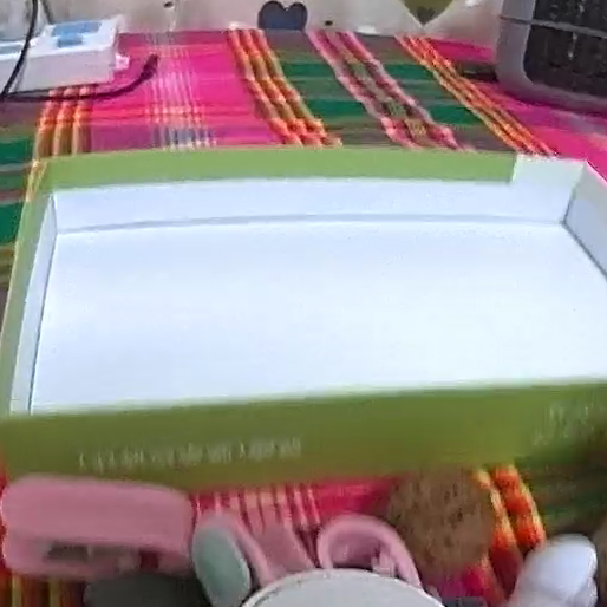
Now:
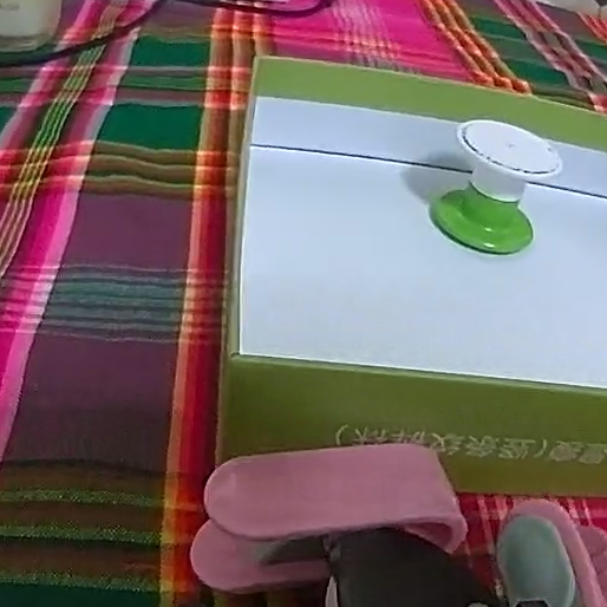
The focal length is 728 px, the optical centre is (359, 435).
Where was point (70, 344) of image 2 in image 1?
out of view
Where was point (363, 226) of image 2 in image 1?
[145, 286]
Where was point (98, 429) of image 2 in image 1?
out of view
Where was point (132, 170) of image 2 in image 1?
out of view
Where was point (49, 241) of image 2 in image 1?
out of view
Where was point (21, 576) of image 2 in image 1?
out of view
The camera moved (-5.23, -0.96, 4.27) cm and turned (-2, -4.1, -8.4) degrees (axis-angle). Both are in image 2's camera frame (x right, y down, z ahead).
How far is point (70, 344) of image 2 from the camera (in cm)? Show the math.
Match in image 1: out of view, so can't triangulate
Depth: about 16.5 cm
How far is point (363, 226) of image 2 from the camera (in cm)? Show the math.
Match in image 1: (145, 286)
Lens distortion: too large to triangulate
Depth: about 21.6 cm
